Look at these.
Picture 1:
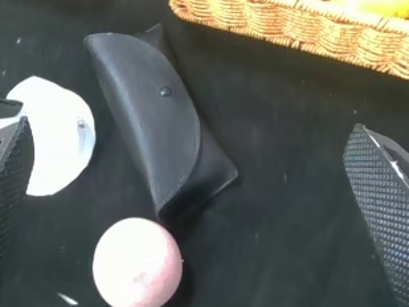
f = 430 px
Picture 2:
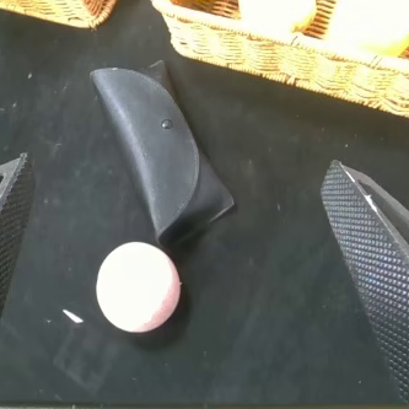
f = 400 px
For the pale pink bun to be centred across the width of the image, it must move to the right.
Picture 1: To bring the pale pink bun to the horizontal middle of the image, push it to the right.
